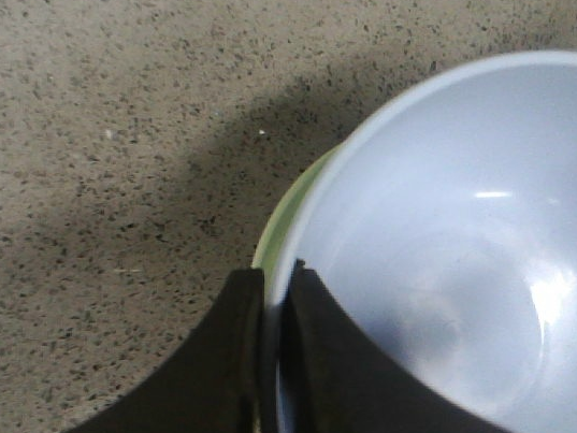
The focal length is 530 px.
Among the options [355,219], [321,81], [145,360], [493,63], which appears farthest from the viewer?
[321,81]

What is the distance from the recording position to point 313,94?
235 millimetres

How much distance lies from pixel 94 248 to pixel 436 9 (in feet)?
0.63

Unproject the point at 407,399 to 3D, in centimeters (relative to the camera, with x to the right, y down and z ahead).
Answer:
(1.6, 2.4, 7.3)

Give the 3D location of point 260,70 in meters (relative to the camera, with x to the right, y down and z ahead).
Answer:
(-0.012, -0.065, 0.231)

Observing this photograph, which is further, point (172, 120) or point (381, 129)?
point (172, 120)

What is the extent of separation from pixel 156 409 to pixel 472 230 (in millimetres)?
131

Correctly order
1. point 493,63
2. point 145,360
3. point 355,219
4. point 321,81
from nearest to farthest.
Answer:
point 493,63
point 355,219
point 145,360
point 321,81

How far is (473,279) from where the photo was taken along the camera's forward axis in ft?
0.57

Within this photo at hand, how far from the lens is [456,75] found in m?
0.12

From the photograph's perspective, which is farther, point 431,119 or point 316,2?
point 316,2

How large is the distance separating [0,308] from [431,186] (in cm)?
16.4

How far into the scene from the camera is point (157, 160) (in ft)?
0.71

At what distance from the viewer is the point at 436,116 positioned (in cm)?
13.9

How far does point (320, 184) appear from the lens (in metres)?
0.12

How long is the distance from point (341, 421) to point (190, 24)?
199 millimetres

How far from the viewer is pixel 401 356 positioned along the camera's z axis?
170mm

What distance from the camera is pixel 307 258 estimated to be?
0.15m

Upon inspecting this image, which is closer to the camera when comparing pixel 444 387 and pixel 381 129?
pixel 381 129

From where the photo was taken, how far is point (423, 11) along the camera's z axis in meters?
0.25

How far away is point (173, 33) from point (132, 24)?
0.69 inches

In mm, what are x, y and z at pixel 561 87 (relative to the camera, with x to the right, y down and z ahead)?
(69, -33, 134)

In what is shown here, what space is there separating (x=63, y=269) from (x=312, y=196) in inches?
5.24
